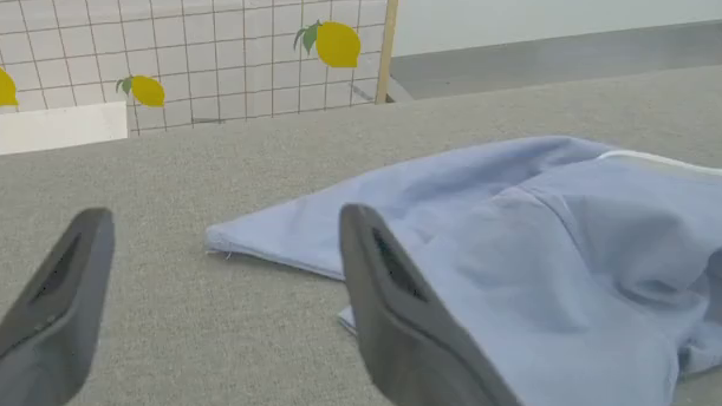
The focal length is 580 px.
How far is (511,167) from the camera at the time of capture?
39.9cm

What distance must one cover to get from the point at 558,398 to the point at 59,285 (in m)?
0.266

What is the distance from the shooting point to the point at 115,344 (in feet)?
0.926

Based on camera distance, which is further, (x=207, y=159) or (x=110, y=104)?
(x=110, y=104)

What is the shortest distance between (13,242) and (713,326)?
0.395 m

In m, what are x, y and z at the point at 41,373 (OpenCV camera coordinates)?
(-0.041, 0.023, 0.069)

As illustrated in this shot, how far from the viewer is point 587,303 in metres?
0.332

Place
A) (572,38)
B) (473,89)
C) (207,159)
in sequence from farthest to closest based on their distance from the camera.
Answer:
(572,38) > (473,89) > (207,159)

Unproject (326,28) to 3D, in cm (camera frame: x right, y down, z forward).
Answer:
(-5.7, -29.7, 98.7)

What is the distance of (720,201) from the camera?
32.7 cm

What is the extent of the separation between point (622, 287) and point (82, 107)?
0.841m

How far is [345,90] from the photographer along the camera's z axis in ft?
3.514

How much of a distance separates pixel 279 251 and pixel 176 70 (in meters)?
0.694

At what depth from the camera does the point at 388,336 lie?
91 millimetres

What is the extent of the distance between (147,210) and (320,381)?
0.169 meters

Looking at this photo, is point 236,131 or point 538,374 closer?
point 538,374

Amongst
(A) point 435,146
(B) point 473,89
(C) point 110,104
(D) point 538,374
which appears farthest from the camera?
(B) point 473,89

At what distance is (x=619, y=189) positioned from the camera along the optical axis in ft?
1.091

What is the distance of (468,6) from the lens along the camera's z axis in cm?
129.0

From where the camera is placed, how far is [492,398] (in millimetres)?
77

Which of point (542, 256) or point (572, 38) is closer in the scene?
point (542, 256)

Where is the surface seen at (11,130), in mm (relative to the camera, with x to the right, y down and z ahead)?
(-558, -119, 827)
